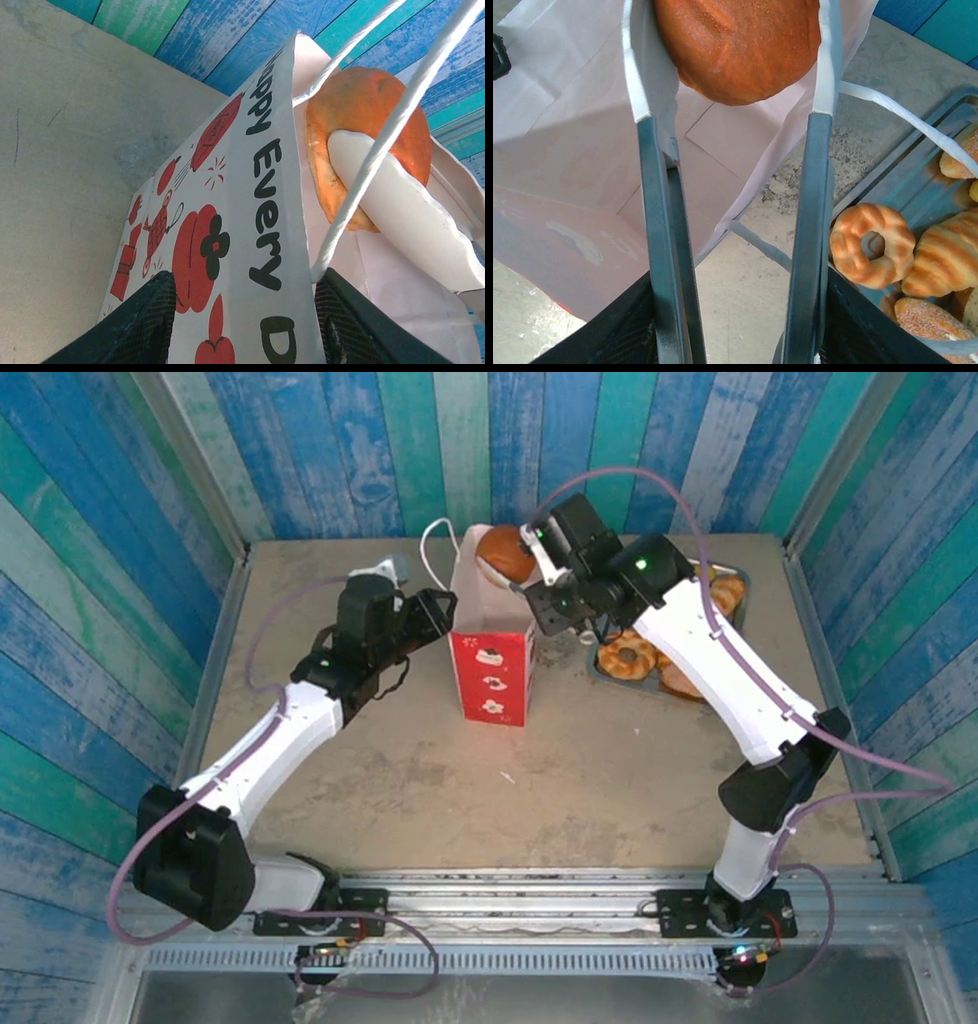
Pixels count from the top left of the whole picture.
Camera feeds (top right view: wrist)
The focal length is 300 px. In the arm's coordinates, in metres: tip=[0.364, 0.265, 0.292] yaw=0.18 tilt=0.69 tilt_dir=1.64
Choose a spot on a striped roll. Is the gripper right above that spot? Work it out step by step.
Striped roll: at (947, 262)
Going straight down, the gripper lands at: (721, 251)
Error right in the image ≈ 0.263 m
Error up in the image ≈ -0.015 m
Image right, in the arm's axes = (cos(yaw), sin(yaw)) = (cos(0.18), sin(0.18)) = (0.984, 0.179)
Image up, in the arm's axes = (-sin(yaw), cos(yaw)) = (-0.179, 0.984)
Move = error right × image right + error up × image up = 0.263 × (0.984, 0.179) + (-0.015) × (-0.179, 0.984) = (0.261, 0.032) m
Target = tip + move = (0.364, 0.265) + (0.261, 0.032) = (0.625, 0.297) m
Distance to move = √(0.261² + 0.032²) = 0.263 m
Lined up (within 0.02 m)? 0.263 ≥ 0.02, so no
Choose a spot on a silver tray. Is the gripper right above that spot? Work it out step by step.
Silver tray: at (906, 182)
Going straight down, the gripper lands at: (721, 251)
Error right in the image ≈ 0.252 m
Error up in the image ≈ 0.088 m
Image right, in the arm's axes = (cos(yaw), sin(yaw)) = (cos(0.18), sin(0.18)) = (0.984, 0.179)
Image up, in the arm's axes = (-sin(yaw), cos(yaw)) = (-0.179, 0.984)
Move = error right × image right + error up × image up = 0.252 × (0.984, 0.179) + 0.088 × (-0.179, 0.984) = (0.232, 0.132) m
Target = tip + move = (0.364, 0.265) + (0.232, 0.132) = (0.596, 0.397) m
Distance to move = √(0.232² + 0.132²) = 0.267 m
Lined up (within 0.02 m)? 0.267 ≥ 0.02, so no
